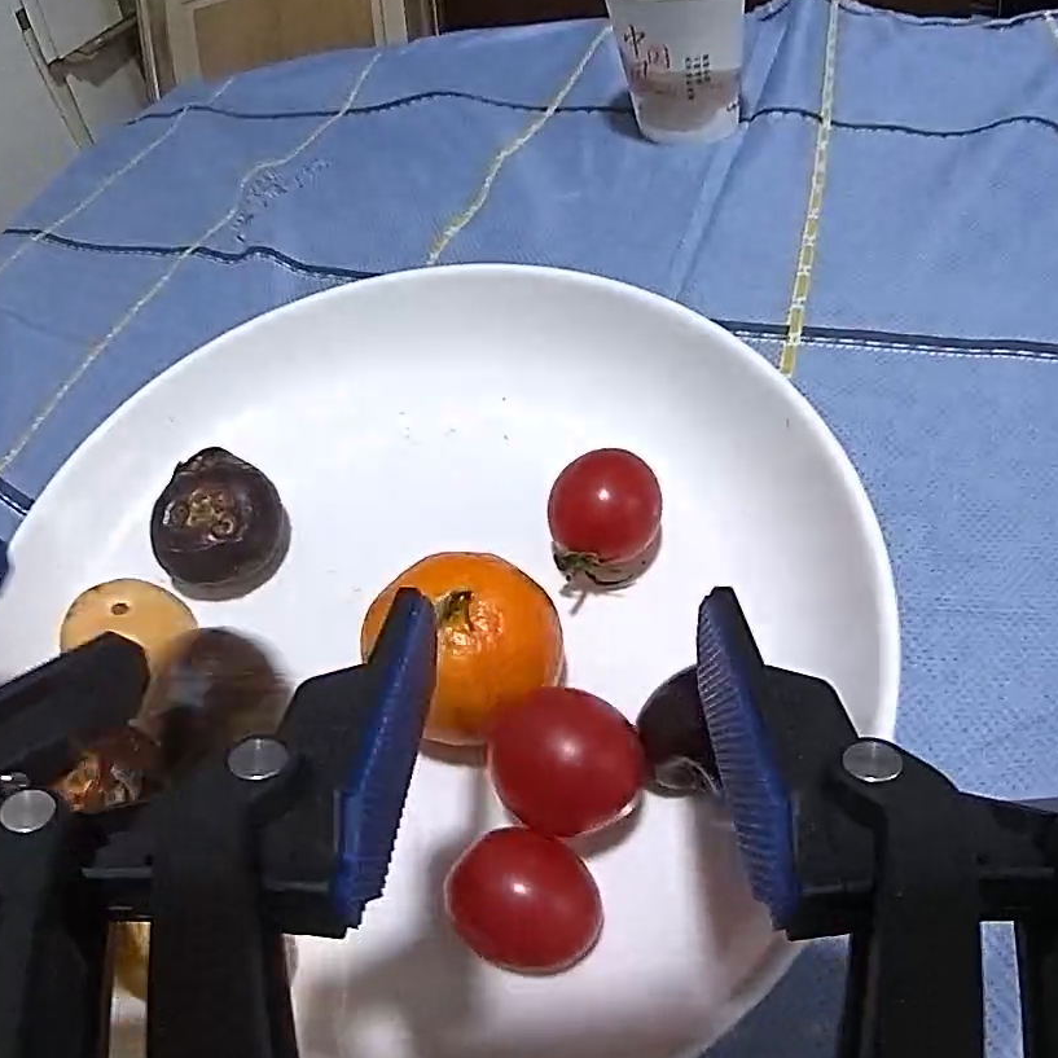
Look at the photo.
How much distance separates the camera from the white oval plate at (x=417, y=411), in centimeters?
25.4 cm.
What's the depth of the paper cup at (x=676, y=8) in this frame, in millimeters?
322 mm.
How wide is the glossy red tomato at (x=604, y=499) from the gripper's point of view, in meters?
0.028 m.
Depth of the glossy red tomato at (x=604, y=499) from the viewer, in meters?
0.193 m.
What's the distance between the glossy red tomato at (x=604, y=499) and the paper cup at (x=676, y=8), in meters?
0.241 m.
